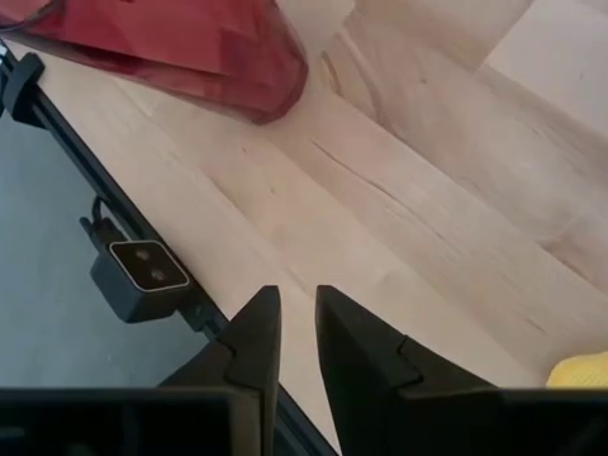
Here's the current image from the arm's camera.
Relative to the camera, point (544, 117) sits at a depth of 202 mm.
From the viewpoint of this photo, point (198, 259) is 276 mm away.
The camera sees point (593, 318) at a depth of 189 mm.
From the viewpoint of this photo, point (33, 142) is 1765 mm away.
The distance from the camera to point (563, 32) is 201 mm.
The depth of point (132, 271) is 237 mm.
